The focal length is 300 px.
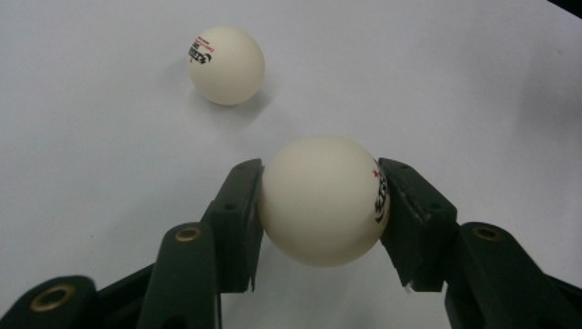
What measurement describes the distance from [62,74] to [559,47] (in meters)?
0.403

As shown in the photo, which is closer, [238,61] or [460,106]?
[238,61]

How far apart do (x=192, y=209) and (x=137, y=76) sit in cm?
8.7

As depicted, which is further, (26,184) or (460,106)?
(460,106)

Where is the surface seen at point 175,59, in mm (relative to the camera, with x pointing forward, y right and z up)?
(179, -70, 64)

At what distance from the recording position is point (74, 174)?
13.5 cm

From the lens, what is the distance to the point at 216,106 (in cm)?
16.9

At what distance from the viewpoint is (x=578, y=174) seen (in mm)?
207

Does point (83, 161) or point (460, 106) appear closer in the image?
point (83, 161)

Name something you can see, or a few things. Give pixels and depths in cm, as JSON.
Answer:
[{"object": "white ping-pong ball", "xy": [323, 200], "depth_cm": 6.4}]

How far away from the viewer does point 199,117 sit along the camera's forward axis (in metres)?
0.163

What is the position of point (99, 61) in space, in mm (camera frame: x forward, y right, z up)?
(167, -108, 59)

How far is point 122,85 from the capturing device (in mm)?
163

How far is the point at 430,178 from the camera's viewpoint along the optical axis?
17.7 cm

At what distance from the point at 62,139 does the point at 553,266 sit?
269 mm

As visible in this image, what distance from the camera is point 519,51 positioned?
26.4 centimetres

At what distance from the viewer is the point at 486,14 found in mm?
282

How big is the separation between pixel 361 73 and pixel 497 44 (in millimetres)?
151
